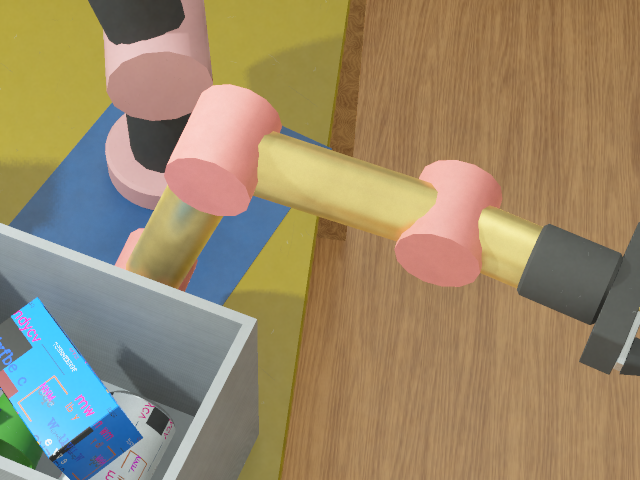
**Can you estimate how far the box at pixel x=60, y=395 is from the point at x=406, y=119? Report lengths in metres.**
It comes to 1.66 meters.

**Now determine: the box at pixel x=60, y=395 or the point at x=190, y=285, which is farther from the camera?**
Probably the point at x=190, y=285.

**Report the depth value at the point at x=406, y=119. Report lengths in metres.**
It's about 2.67 meters away.

